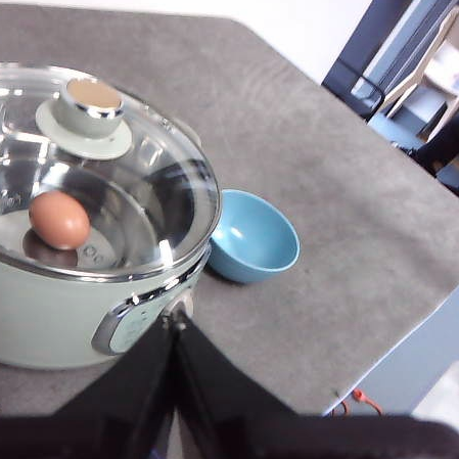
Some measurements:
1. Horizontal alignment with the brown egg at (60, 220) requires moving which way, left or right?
Left, no doubt.
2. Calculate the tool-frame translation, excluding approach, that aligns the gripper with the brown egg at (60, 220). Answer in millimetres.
The gripper should go 92mm left and 52mm down.
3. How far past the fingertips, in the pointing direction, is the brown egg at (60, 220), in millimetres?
It's 245mm.
